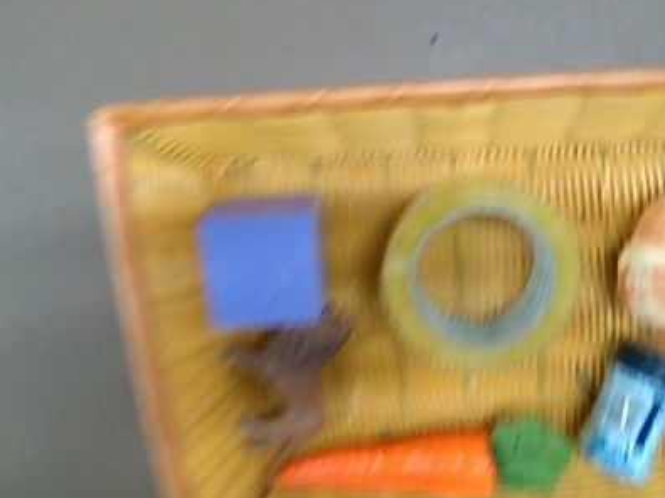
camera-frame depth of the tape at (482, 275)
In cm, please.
40.4 centimeters.
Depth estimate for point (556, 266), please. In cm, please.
35.9 centimeters.
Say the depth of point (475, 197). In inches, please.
14.1 inches.
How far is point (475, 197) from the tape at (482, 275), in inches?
2.6 inches.
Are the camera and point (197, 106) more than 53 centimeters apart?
No.
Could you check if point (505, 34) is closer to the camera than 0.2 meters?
No.
